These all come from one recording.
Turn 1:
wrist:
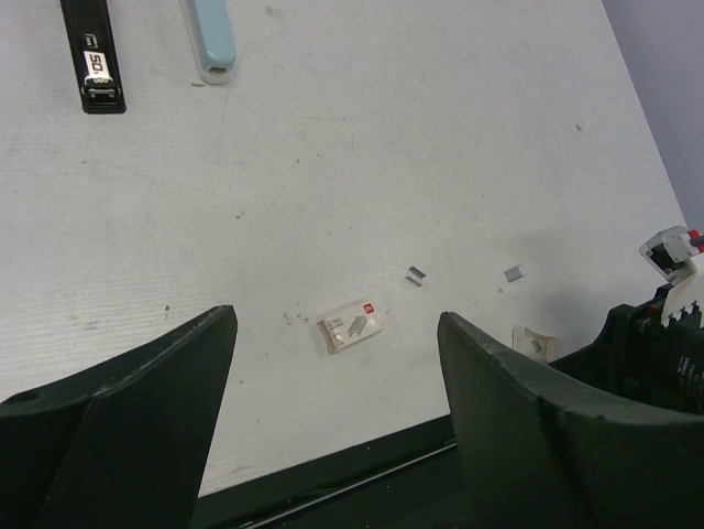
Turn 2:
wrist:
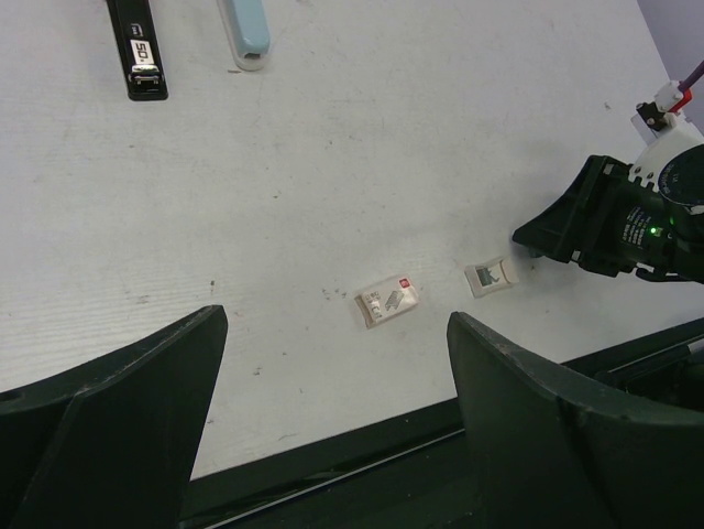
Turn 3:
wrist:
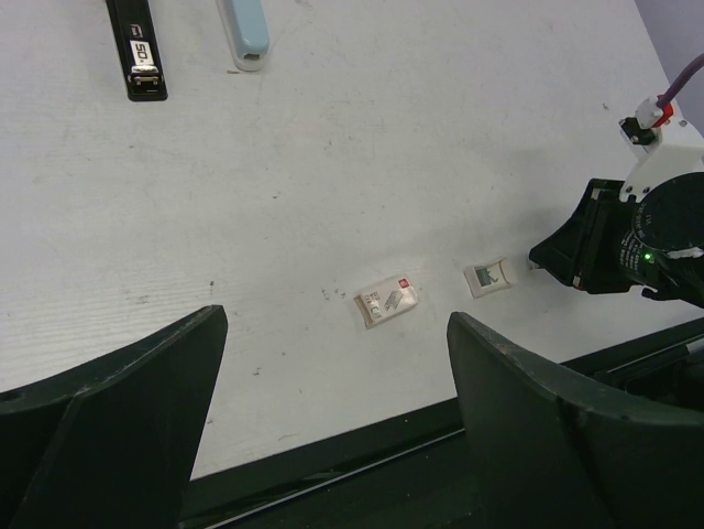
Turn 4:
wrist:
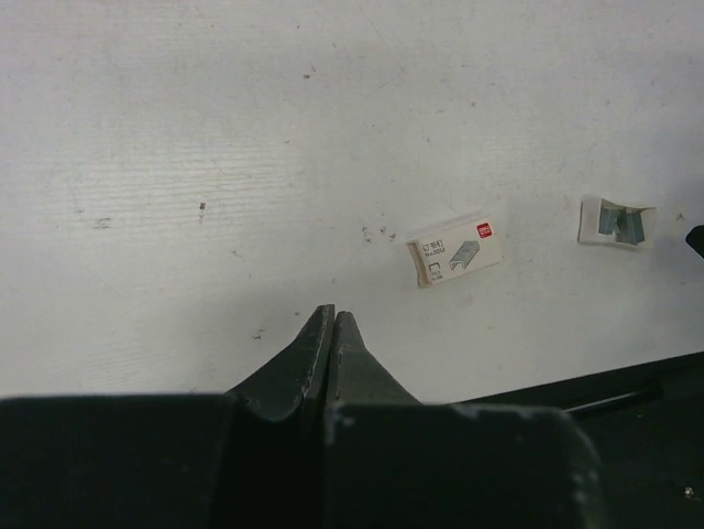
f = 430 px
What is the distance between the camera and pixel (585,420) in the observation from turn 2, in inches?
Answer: 2.4 inches
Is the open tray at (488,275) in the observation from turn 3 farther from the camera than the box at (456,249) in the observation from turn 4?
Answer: yep
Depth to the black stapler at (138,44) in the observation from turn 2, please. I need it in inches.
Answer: 13.6 inches
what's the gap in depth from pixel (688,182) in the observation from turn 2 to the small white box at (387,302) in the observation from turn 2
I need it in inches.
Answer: 4.2 inches
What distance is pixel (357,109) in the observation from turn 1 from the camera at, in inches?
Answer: 18.2 inches
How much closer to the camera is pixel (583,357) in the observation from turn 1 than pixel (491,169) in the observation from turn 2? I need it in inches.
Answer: 3.9 inches
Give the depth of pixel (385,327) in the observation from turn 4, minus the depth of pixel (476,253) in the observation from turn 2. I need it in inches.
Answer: -7.2 inches
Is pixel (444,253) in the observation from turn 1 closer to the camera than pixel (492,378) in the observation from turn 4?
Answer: nope
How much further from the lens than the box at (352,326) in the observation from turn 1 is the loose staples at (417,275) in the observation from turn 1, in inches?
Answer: 2.4 inches
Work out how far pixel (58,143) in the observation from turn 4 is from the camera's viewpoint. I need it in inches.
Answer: 8.9 inches
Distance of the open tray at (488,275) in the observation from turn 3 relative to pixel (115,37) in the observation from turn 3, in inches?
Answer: 16.0 inches
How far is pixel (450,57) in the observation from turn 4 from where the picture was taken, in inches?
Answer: 10.7 inches
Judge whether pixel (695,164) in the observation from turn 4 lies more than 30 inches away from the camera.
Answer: nope
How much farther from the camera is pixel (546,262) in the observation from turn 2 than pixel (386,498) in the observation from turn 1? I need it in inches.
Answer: 4.7 inches
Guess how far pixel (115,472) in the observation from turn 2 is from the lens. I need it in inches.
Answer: 3.2 inches
